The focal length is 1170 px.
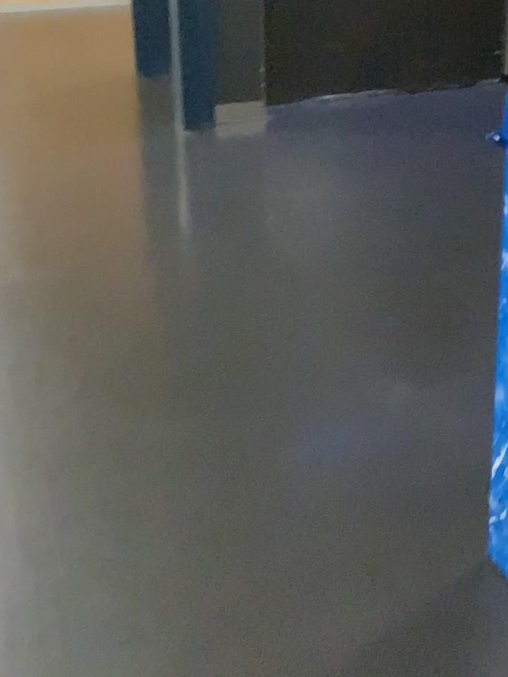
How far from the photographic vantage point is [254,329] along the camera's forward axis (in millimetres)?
3286

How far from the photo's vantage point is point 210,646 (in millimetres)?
2136

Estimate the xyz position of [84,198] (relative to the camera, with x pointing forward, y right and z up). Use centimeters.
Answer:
(429, -63, 52)

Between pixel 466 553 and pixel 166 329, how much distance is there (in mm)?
1228

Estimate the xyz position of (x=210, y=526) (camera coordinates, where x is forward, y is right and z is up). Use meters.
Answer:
(2.46, -0.09, -0.38)

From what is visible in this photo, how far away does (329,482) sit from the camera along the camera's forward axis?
2.60 meters

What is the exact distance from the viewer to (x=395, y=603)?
2241 mm

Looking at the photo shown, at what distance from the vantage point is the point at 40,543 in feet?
7.96

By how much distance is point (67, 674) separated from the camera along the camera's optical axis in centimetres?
208

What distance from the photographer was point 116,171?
4573 millimetres

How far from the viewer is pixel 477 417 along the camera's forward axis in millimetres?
2832

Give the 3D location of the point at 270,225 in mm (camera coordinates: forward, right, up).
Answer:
(3994, 55, 386)

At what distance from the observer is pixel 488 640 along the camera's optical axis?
2136mm
